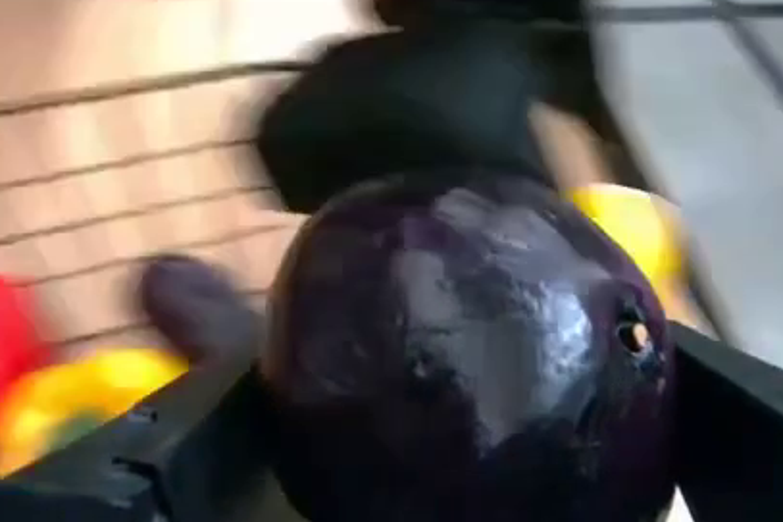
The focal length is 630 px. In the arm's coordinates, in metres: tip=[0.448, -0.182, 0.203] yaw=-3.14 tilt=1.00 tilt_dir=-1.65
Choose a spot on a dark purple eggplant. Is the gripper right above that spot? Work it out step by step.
Dark purple eggplant: pixel (462, 393)
Spot straight below the gripper: (461, 365)
Gap right in the image ≈ -0.008 m
Gap up in the image ≈ -0.021 m
Image right, in the arm's axes = (cos(yaw), sin(yaw)) = (cos(-3.14), sin(-3.14)) = (-1.000, -0.002)
Image up, in the arm's axes = (-sin(yaw), cos(yaw)) = (0.002, -1.000)
Move = gap right × image right + gap up × image up = -0.008 × (-1.000, -0.002) + (-0.021) × (0.002, -1.000) = (0.008, 0.021) m
Target = tip + move = (0.448, -0.182) + (0.008, 0.021) = (0.456, -0.161) m
Length of the move = √(0.008² + 0.021²) = 0.022 m
Lined up (within 0.02 m)? 0.022 ≥ 0.02, so no
